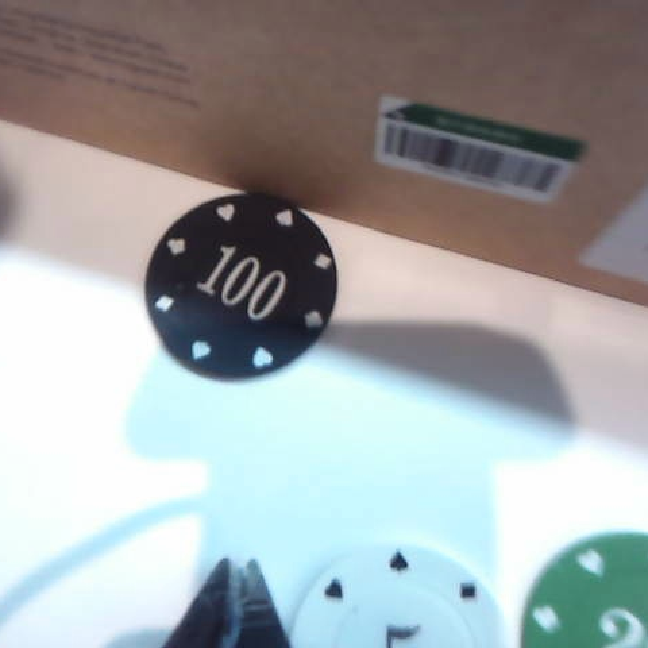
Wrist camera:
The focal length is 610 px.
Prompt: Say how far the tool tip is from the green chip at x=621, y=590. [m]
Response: 0.07 m

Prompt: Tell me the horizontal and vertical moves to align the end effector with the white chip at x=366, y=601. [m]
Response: right by 0.02 m, then down by 0.02 m

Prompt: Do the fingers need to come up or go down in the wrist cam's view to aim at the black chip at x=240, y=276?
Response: up

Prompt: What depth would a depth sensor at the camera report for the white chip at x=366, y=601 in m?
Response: 0.11 m

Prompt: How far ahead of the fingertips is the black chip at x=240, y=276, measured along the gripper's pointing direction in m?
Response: 0.05 m

